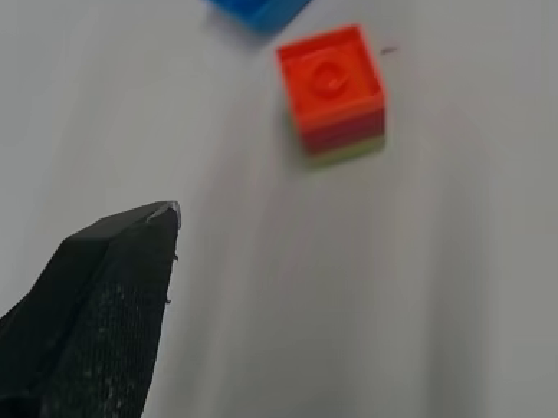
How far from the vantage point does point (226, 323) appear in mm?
201

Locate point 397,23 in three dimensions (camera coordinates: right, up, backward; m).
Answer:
(0.050, 0.078, -0.229)

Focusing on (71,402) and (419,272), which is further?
(419,272)

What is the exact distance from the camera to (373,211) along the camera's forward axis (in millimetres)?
205

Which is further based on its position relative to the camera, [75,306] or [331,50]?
[331,50]

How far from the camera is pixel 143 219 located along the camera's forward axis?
92 millimetres

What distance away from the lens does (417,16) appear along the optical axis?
0.748 ft

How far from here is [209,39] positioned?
0.243 metres

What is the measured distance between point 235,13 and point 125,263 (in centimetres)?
15.9

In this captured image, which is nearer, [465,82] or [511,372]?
[511,372]

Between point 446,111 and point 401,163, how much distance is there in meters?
0.028

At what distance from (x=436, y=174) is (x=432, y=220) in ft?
0.059

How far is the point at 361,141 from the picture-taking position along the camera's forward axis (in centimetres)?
20.1

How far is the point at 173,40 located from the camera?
24.6 centimetres

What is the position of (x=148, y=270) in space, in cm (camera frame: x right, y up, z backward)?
(-2.0, -0.9, -9.1)

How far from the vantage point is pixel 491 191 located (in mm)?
199

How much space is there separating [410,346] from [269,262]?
5.7 cm
